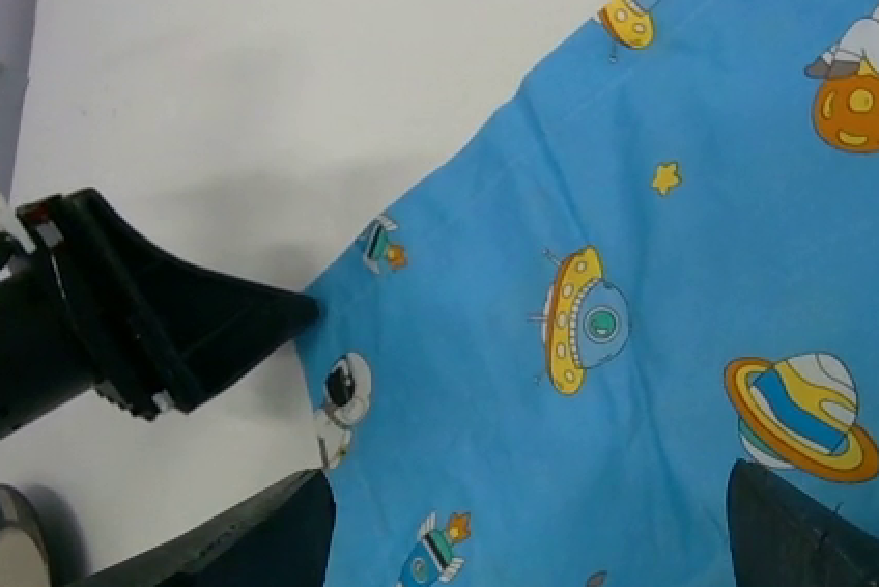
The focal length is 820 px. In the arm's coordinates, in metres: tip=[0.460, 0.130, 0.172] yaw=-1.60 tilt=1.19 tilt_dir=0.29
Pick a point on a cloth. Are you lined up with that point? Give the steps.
Cloth: pixel (720, 287)
Spot straight below the gripper: (815, 504)
Offset right in the image ≈ -0.026 m
Offset up in the image ≈ 0.075 m
Image right, in the arm's axes = (cos(yaw), sin(yaw)) = (cos(-1.60), sin(-1.60)) = (-0.029, -1.000)
Image up, in the arm's axes = (-sin(yaw), cos(yaw)) = (1.000, -0.029)
Move = offset right × image right + offset up × image up = -0.026 × (-0.029, -1.000) + 0.075 × (1.000, -0.029) = (0.076, 0.024) m
Target = tip + move = (0.460, 0.130) + (0.076, 0.024) = (0.536, 0.154) m
Length of the move = √(0.076² + 0.024²) = 0.080 m
Lined up (within 0.02 m)? 0.080 ≥ 0.02, so no
